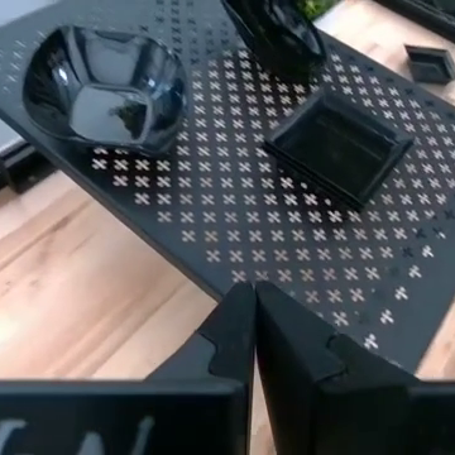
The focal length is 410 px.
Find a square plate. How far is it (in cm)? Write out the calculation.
Position in the image: (333, 143)
Edges: (291, 116), (385, 174)
Size in pixels = sqrt((385 - 291)**2 + (174 - 116)**2) = 110 px
Actual size ~ 6.0 cm
Depth = focal length * actual size / size in pixels = 410 * 6.0 / 110 = 22.4 cm
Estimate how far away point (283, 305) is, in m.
0.09
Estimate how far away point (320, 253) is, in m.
0.21
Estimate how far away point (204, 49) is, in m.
0.28
